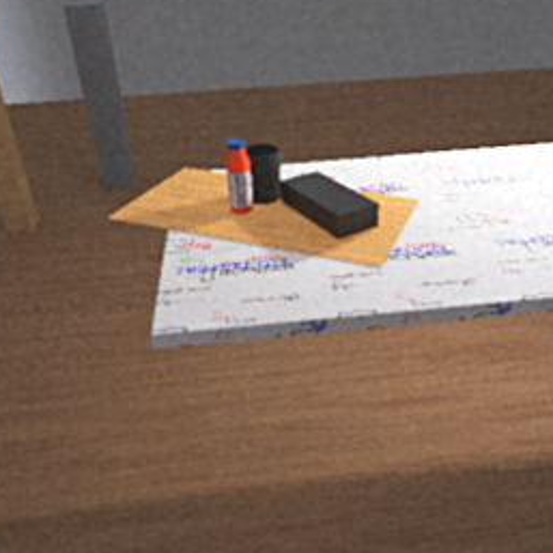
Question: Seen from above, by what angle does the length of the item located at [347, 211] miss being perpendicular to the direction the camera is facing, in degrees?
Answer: 60 deg

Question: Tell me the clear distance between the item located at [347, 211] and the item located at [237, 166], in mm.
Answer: 61 millimeters

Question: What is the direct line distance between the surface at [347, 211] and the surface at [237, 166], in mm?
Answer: 228 millimeters

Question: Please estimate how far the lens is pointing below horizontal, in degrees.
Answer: 32 deg

